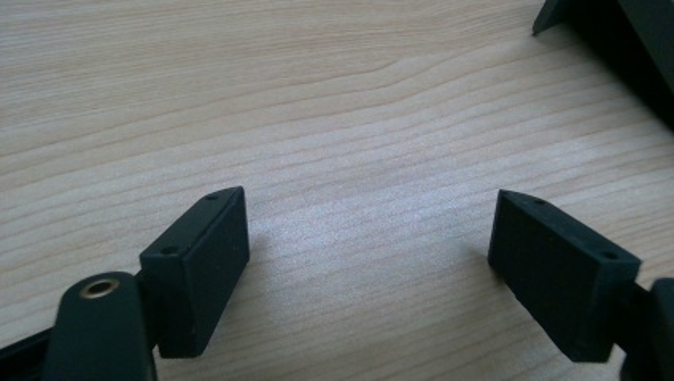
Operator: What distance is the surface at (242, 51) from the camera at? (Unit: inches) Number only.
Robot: 5.9
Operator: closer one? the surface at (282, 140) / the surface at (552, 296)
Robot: surface at (552, 296)
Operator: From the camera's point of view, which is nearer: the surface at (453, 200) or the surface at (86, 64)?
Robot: surface at (453, 200)
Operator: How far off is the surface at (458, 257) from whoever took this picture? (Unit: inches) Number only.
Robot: 4.3
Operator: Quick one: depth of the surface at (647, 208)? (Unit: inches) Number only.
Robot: 4.6
